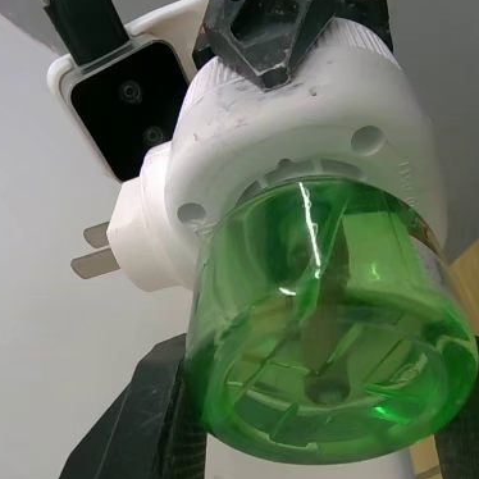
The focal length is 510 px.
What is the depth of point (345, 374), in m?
0.070
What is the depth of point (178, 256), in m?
0.107
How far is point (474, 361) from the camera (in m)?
0.070
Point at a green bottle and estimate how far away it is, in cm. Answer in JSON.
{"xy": [333, 351], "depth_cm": 7.3}
